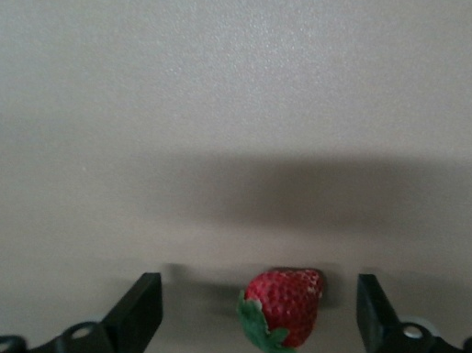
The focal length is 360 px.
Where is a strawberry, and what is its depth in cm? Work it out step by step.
Position in the image: (277, 305)
Edges: (239, 313), (316, 313)
Size in pixels = 316 - 239 = 77 px
True size: about 3.1 cm
Depth = focal length * true size / size in pixels = 360 * 3.1 / 77 = 14.5 cm
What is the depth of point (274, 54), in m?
0.147
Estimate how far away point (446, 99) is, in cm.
14.5
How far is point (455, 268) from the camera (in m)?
0.152
